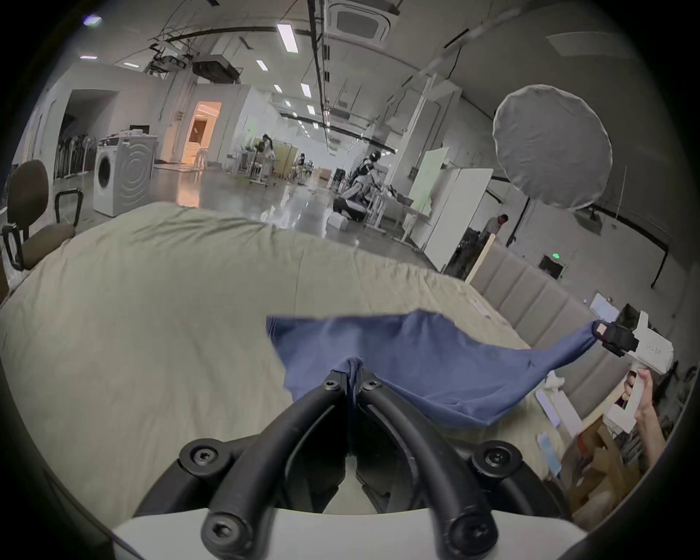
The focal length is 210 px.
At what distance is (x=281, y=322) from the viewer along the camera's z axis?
396mm

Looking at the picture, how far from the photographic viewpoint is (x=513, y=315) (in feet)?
2.91

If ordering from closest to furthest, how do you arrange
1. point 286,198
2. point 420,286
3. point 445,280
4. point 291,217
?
point 420,286 → point 445,280 → point 291,217 → point 286,198

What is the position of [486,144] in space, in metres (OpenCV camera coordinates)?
(4.954, -4.990, 5.414)

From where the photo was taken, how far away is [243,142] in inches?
199.97

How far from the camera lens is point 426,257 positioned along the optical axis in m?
3.67

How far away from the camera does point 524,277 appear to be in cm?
86.4

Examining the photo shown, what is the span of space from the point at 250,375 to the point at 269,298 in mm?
220

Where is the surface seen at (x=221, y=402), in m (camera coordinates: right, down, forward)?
(-0.183, 0.173, 0.225)

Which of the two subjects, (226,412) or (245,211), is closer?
(226,412)

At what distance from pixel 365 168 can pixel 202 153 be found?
4789 millimetres

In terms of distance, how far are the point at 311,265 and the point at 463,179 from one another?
10.972 feet

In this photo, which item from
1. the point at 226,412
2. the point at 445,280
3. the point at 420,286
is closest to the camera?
the point at 226,412

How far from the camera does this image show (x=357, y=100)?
18.706 ft

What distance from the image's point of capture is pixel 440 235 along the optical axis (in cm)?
323.0

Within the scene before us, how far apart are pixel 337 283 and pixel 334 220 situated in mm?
2748

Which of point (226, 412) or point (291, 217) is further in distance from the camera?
point (291, 217)

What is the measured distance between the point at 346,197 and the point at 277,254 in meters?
3.74

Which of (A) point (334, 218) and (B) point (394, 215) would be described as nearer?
(A) point (334, 218)

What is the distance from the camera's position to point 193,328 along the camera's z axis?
0.30 metres

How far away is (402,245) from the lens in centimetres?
385.6

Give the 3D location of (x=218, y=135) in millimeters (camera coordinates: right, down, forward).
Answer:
(-4082, -4492, 4520)

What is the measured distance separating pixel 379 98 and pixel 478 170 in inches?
238.57
